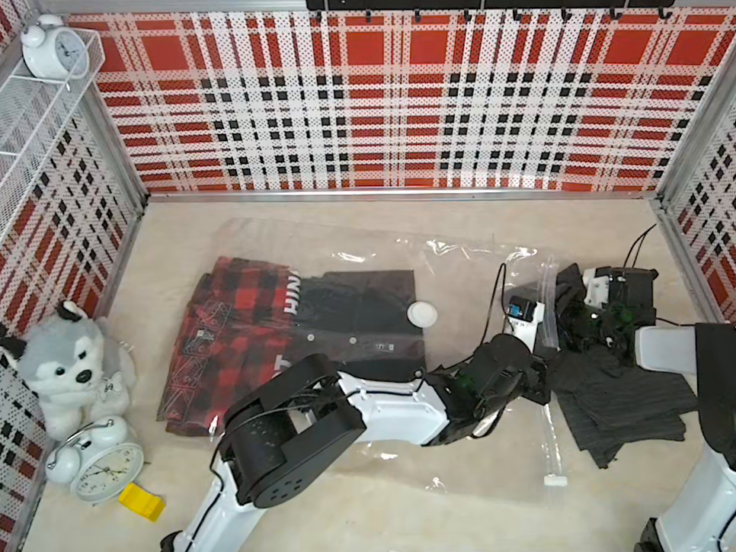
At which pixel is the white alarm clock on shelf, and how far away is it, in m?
(50, 49), 0.810 m
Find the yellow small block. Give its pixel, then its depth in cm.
(151, 506), 80.8 cm
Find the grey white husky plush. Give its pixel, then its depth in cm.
(78, 373), 78.5 cm
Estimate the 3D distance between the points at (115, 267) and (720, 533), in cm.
112.2
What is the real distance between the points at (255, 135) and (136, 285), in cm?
38.9
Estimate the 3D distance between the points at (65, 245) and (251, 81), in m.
0.455
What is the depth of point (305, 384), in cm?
53.6
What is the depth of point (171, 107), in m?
1.112
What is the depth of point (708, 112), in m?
1.083
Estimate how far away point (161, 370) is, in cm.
95.7
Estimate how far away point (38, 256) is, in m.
0.922
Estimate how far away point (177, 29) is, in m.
0.973
